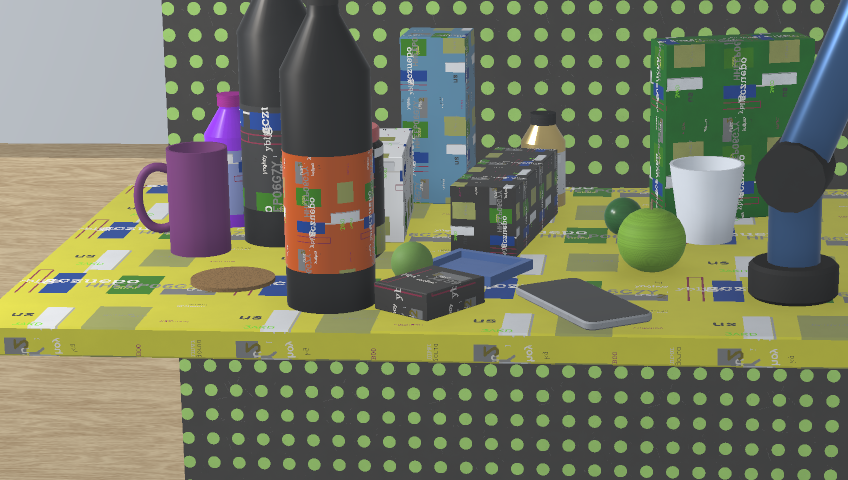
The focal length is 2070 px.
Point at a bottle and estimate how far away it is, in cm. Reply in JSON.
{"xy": [327, 167], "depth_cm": 196.9}
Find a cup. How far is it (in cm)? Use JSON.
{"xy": [707, 196], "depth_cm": 221.6}
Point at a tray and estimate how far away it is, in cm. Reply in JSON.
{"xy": [484, 264], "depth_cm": 216.3}
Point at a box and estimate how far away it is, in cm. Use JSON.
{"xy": [723, 104], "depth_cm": 231.6}
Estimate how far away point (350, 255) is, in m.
1.995
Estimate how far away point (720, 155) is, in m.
2.330
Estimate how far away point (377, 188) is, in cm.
218.4
